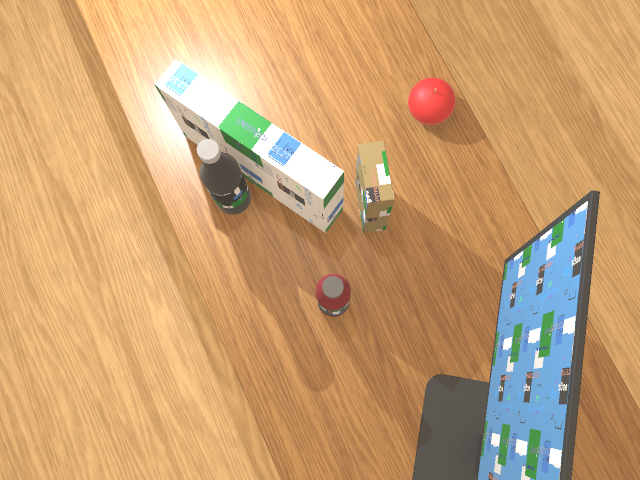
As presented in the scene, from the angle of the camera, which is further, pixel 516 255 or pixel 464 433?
pixel 464 433

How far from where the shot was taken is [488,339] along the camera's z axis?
1073 millimetres

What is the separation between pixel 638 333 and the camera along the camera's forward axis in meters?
1.758

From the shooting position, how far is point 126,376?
1767mm

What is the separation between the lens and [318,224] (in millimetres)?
1092

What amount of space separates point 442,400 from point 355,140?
45.4cm

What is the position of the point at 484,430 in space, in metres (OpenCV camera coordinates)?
(0.235, 0.272, 0.958)

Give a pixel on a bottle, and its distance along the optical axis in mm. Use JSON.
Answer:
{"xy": [223, 178], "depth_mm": 976}

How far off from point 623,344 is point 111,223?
4.636ft

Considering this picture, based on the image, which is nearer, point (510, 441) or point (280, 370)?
point (510, 441)

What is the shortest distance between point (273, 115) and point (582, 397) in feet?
2.251

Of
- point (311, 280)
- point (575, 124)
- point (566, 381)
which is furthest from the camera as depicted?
point (575, 124)

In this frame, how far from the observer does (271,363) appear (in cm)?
107.3

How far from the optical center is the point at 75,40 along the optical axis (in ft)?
6.533

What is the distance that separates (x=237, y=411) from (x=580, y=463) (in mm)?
946

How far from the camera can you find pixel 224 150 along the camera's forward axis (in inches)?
41.59

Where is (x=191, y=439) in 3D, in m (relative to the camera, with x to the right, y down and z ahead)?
(-0.331, 0.514, 1.727)

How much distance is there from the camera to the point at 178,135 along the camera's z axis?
1165 mm
